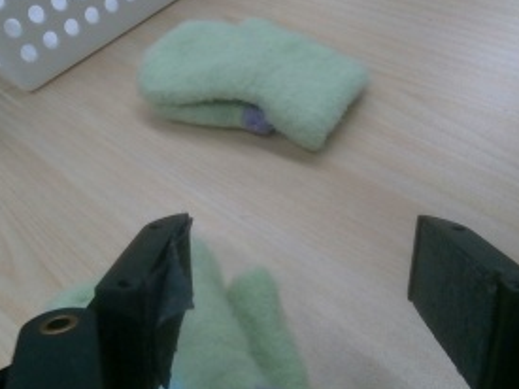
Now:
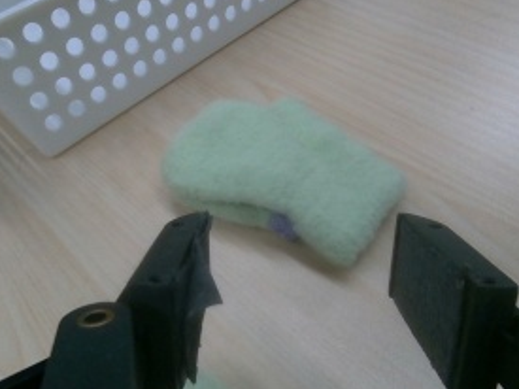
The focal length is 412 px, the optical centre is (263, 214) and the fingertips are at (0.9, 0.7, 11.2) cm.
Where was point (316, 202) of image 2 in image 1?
[284, 90]
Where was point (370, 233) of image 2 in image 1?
[338, 113]
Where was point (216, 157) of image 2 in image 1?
[188, 64]
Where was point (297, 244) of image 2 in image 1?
[270, 137]
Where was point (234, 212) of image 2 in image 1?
[209, 114]
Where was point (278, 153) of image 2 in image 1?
[246, 52]
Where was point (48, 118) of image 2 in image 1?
[23, 47]
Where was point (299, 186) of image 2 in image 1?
[267, 77]
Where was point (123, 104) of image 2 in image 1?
[97, 42]
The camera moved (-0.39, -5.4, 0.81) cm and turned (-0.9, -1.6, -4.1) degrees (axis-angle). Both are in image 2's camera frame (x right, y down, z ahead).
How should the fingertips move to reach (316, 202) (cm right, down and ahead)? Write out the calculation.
In image 1: (284, 90)
Lens distortion: small
Without the rotation = (284, 90) rotated by (0.9, 1.6, 4.1) degrees = (305, 85)
Shift in y = 85 - 202 = -117 px
Pixels from centre = 85 - 214 = -129 px
Depth = (focal length × move down - pixels from centre × move ahead) / shift = (412 × (-5.4) - (-129) × 0.81) / (-117) = (-2224.8 - (-104.49)) / (-117) = -2120.31 / (-117) = 18.1 cm
Right of the camera = (x - centre x) × depth / focal length = (316 - 263) × 18.1 / 412 = 2.3 cm
Down from the camera = (y - centre y) × depth / focal length = (202 - 214) × 18.1 / 412 = -0.5 cm
Offset = (right, down, depth) - fingertips = (2.3, -0.5, 18.1) - (0.9, 0.7, 11.2) = (1.4, -1.2, 6.9) cm
Would the fingertips close on that exact spot? no
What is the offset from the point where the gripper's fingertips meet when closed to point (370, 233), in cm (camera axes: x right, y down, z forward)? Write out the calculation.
In image 1: (338, 113)
Lens distortion: small
Without the rotation = (338, 113) rotated by (0.9, 1.6, 4.1) degrees = (358, 112)
Shift in y = 112 - 233 = -121 px
Pixels from centre = 112 - 214 = -102 px
Depth = (focal length × move down - pixels from centre × move ahead) / shift = (412 × (-5.4) - (-102) × 0.81) / (-121) = (-2224.8 - (-82.62)) / (-121) = -2142.18 / (-121) = 17.7 cm
Right of the camera = (x - centre x) × depth / focal length = (370 - 263) × 17.7 / 412 = 4.6 cm
Down from the camera = (y - centre y) × depth / focal length = (233 - 214) × 17.7 / 412 = 0.8 cm
Offset = (right, down, depth) - fingertips = (4.6, 0.8, 17.7) - (0.9, 0.7, 11.2) = (3.7, 0.1, 6.5) cm
Would the fingertips close on that exact spot? no
